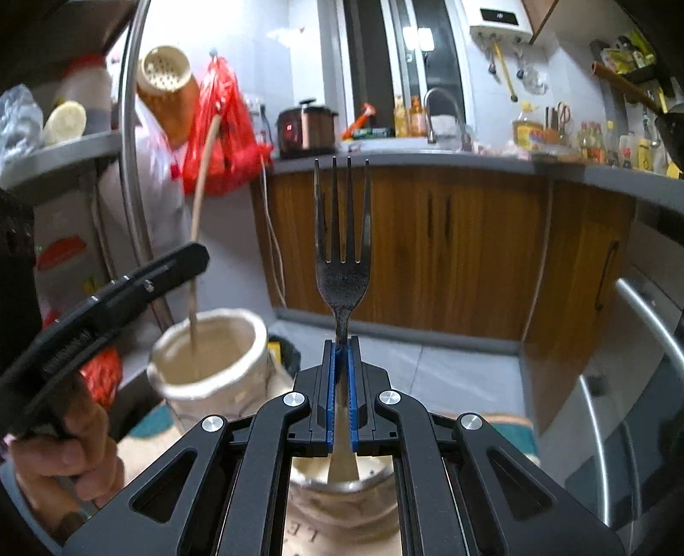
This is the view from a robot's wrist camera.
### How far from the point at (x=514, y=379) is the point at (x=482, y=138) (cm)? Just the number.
114.2

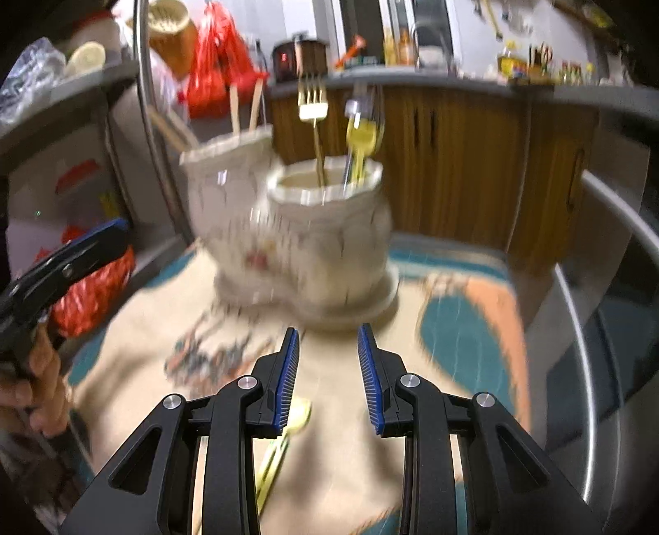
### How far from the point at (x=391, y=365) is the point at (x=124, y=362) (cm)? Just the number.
25.8

